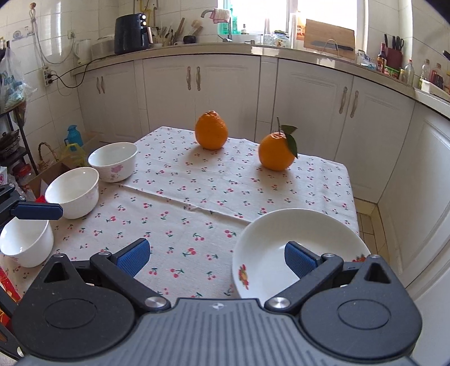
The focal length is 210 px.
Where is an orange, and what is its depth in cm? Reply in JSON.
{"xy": [211, 131], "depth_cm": 46.8}
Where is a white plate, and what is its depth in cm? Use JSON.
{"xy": [258, 253], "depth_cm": 25.5}
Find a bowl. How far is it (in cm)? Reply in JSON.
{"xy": [74, 189], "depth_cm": 33.6}
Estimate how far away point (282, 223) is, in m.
0.28
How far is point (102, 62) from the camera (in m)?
1.14
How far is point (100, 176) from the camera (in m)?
0.37
